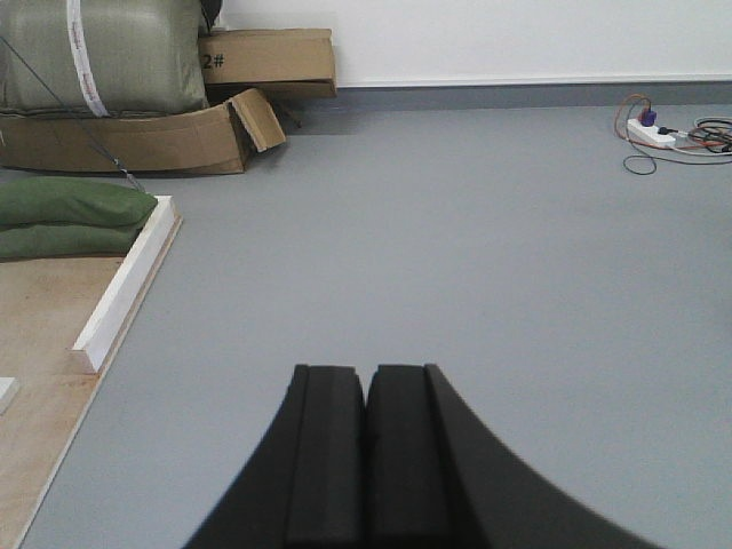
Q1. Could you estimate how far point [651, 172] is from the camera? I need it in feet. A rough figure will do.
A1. 7

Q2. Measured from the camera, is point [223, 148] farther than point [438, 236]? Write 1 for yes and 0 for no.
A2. 1

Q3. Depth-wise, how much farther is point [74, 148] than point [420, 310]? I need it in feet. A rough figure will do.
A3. 2

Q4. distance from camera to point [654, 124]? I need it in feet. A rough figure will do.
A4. 8

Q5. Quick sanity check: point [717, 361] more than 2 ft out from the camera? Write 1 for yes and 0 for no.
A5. 1

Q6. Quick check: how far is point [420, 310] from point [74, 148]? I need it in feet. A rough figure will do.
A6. 5

